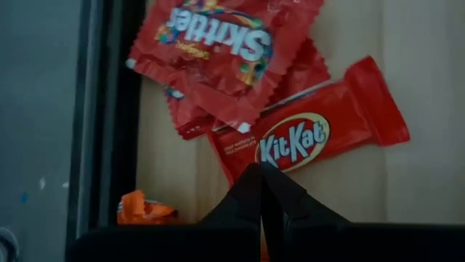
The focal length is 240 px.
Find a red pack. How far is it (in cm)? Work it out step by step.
Location: (346, 116)
Opposite edges: (226, 175), (391, 97)
Size in the image = √((391 - 226)² + (175 - 97)²) = 183 px
Physical size ≈ 7.6 cm
Depth = focal length · physical size / size in the image = 240 · 7.6 / 183 = 10.0 cm
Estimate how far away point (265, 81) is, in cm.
10.1
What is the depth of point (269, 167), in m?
0.098
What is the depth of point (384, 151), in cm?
10.0
